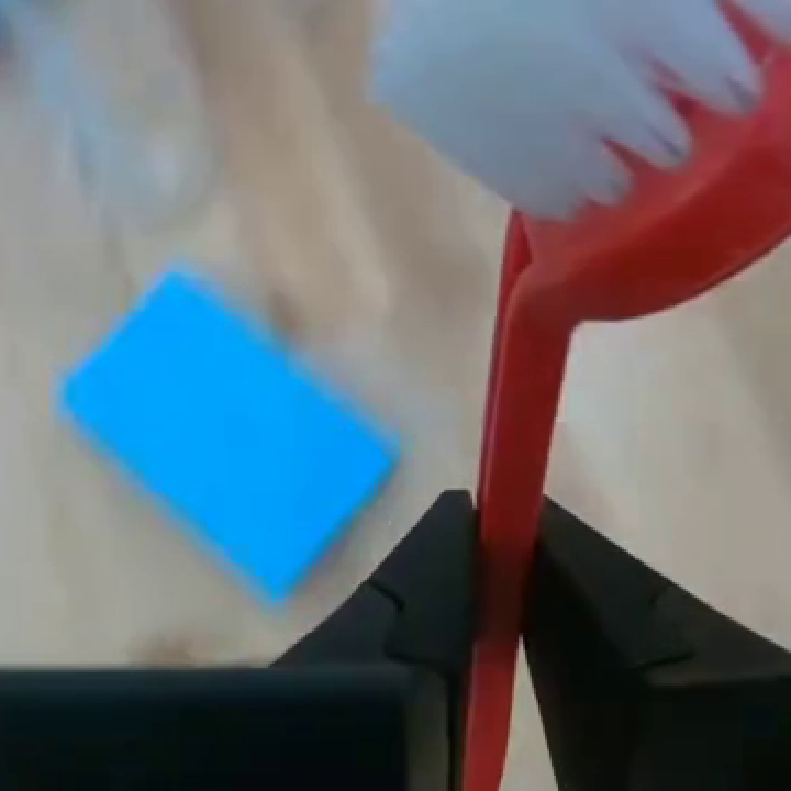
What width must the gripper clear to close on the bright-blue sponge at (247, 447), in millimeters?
67 millimeters

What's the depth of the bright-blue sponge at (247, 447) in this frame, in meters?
0.256 meters

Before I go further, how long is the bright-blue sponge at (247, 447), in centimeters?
11.1 centimeters

